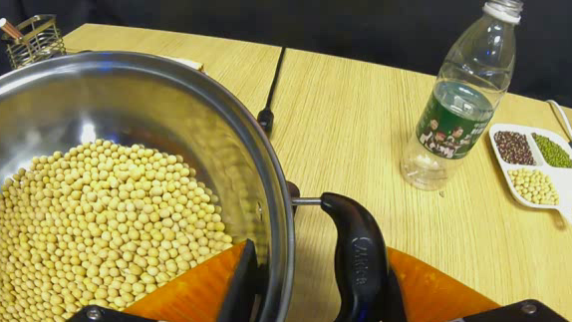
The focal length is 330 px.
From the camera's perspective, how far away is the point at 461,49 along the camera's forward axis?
21.0 centimetres

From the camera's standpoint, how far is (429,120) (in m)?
0.260

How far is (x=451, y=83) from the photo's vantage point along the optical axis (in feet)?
0.736

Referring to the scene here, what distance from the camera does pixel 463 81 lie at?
0.704 feet

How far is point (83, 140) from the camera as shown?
0.229m

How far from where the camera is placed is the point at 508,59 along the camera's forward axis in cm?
18.7

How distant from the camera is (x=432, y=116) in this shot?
25.4 centimetres

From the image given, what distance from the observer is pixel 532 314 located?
5.8cm
